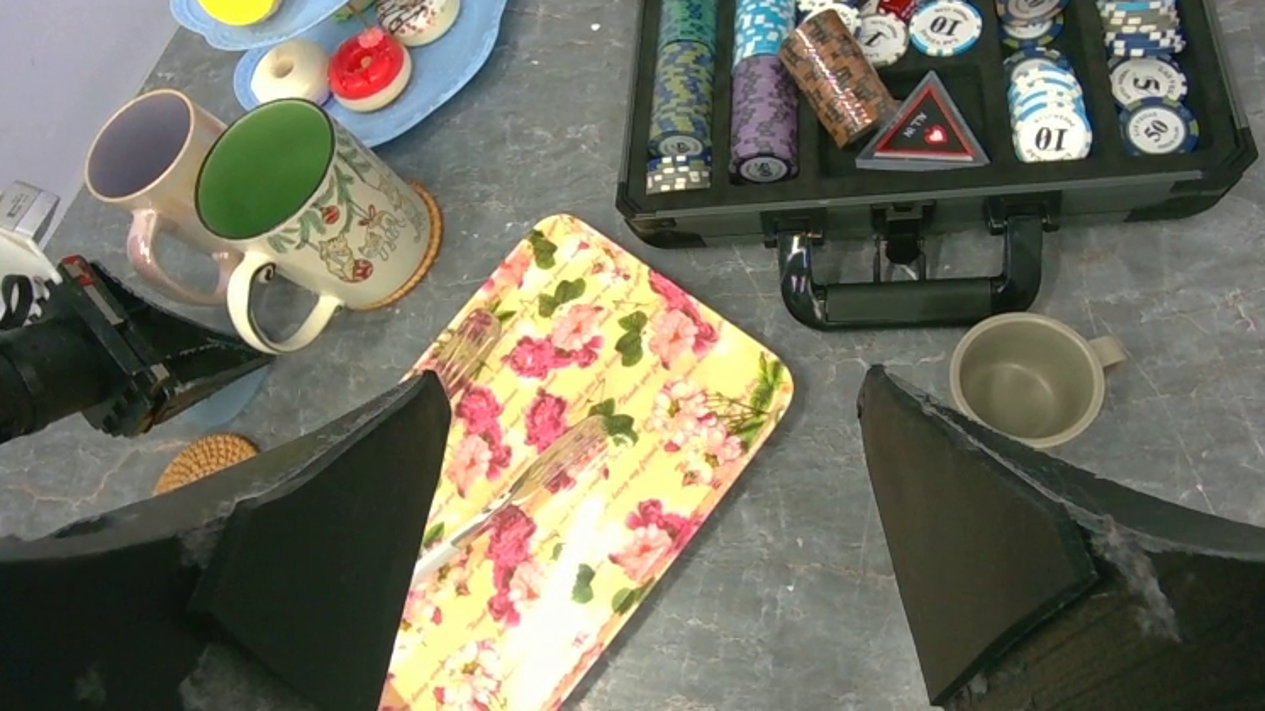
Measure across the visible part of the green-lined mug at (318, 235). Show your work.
True size: about 14.3 cm
Edge pixels: (256, 109), (355, 308)
Size in the image = sqrt((355 - 256)^2 + (308 - 109)^2) = 222 px
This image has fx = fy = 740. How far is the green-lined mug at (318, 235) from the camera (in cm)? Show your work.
Distance = focal length * true size / size in the image = 740 * 14.3 / 222 = 47.7 cm
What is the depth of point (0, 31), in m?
0.665
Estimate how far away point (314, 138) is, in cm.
45.4
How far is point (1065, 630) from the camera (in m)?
0.075
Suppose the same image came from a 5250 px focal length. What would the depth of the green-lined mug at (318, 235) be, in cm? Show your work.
Distance = focal length * true size / size in the image = 5250 * 14.3 / 222 = 338.2 cm
